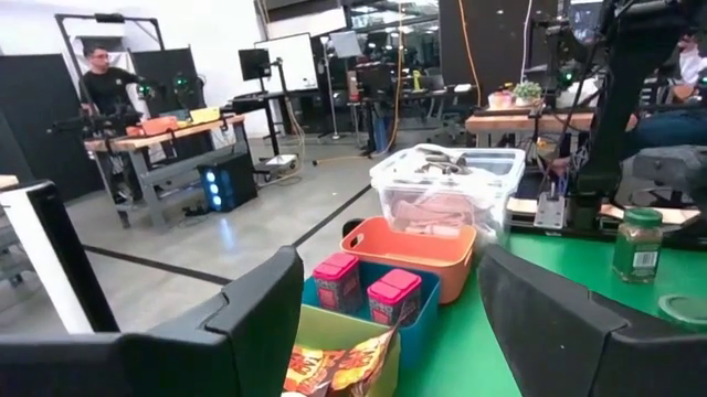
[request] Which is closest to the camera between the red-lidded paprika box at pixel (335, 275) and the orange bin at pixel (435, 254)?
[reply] The red-lidded paprika box.
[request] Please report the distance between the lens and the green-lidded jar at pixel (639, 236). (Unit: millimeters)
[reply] About 505 millimeters.
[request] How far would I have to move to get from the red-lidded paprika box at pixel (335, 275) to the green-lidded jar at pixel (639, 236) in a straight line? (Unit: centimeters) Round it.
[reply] About 44 centimeters.
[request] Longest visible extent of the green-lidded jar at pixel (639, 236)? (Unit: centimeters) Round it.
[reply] About 11 centimeters.
